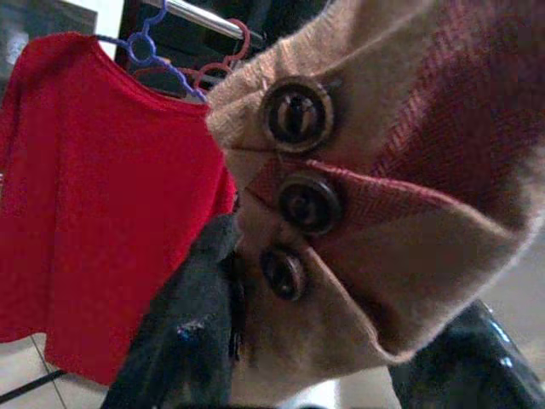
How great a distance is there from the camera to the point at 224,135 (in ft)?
0.227

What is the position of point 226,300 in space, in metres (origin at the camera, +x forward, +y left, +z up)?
(0.065, 0.009, -0.018)

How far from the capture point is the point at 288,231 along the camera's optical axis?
0.209ft

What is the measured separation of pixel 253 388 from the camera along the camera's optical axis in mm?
82

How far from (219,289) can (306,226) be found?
20 millimetres

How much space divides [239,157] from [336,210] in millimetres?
23

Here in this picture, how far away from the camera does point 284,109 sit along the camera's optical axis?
0.200 ft

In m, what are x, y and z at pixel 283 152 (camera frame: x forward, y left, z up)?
(0.064, -0.001, 0.009)

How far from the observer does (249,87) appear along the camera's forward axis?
0.067 metres

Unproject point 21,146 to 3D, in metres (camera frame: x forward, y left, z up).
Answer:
(0.527, 0.389, 0.088)

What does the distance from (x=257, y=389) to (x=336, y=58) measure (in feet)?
0.244

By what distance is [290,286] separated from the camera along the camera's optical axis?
0.063 meters

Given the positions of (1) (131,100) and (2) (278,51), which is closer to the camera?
(2) (278,51)

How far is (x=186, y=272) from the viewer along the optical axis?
67mm

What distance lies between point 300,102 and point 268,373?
5.7 cm

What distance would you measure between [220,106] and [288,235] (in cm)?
2.9

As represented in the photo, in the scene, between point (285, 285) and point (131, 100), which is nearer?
point (285, 285)

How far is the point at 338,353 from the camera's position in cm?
6.4

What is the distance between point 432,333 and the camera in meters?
0.058

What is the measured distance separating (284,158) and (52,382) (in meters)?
0.904
